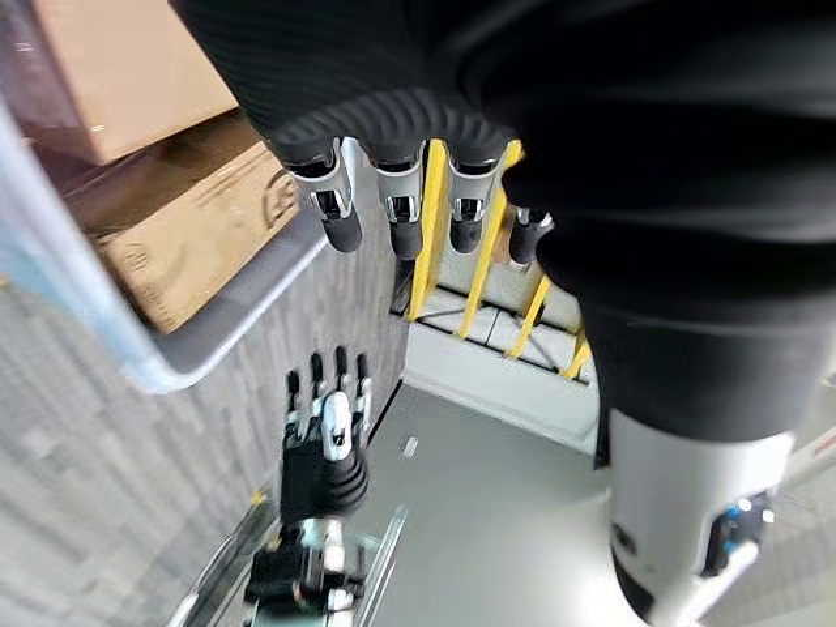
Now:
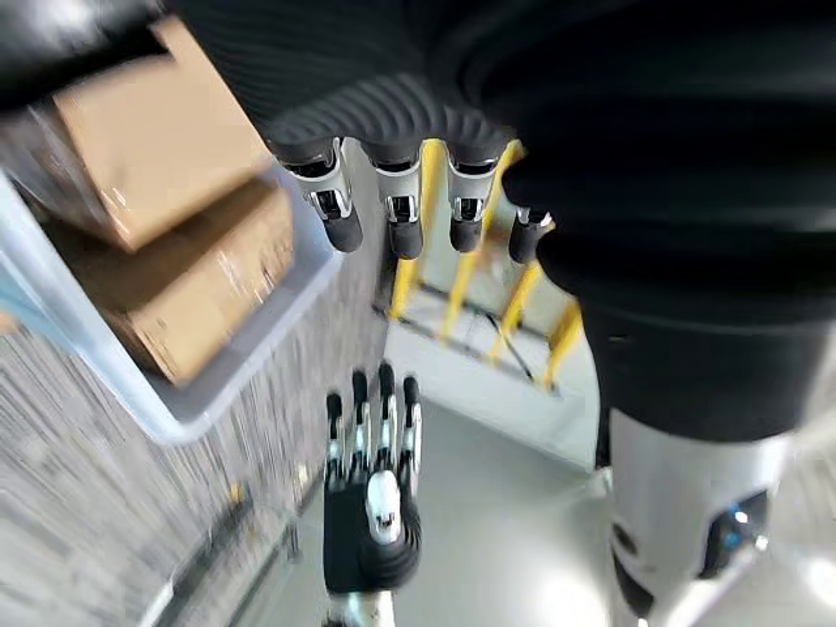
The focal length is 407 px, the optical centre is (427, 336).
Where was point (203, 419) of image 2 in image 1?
[202, 371]
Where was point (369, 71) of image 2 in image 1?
on the gripper
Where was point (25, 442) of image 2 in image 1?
[30, 432]
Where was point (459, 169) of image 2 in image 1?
on the gripper
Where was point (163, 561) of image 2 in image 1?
[186, 568]
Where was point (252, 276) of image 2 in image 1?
[252, 217]
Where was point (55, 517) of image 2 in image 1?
[66, 517]
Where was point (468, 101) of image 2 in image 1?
on the gripper
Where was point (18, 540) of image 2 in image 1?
[27, 540]
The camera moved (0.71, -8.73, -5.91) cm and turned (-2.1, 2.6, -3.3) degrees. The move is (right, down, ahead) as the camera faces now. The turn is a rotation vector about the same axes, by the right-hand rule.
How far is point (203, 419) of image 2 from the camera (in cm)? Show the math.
Same point in image 1: (202, 371)
Lens distortion: small
Corrected for the turn = (202, 371) rotated by (2.1, -2.6, 3.3) degrees = (176, 343)
Parallax in y = 343 - 419 = -76 px
Pixels from centre = 343 - 336 = 7 px
Depth = (focal length * move down - pixels from centre * move ahead) / parallax = (407 * (-8.73) - 7 * (-5.91)) / (-76) = (-3553.11 - (-41.37)) / (-76) = -3511.74 / (-76) = 46.2 cm
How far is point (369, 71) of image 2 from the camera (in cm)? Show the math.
Same point in image 1: it moves with the camera, so can't triangulate
Depth: about 6.6 cm
